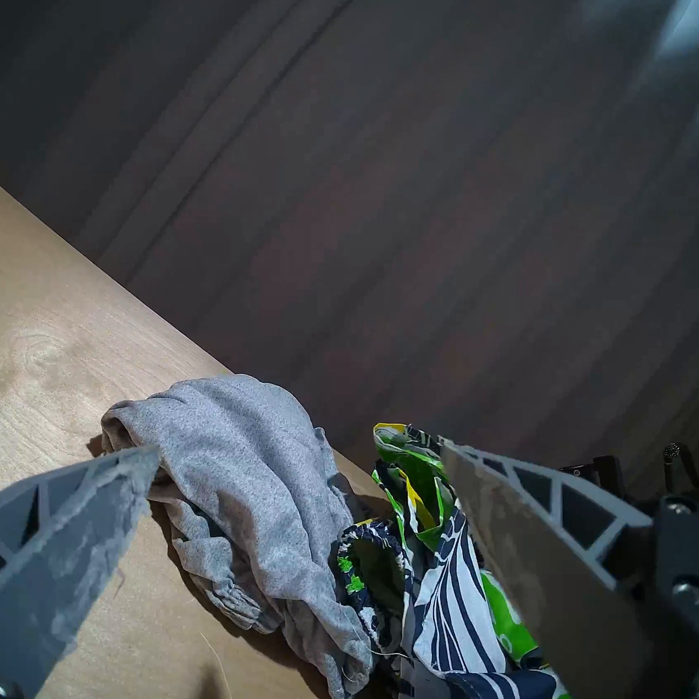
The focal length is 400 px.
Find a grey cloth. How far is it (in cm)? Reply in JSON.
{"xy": [256, 506], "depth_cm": 20.5}
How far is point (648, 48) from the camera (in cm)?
82.7
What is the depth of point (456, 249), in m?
0.93
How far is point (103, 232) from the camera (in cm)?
90.0
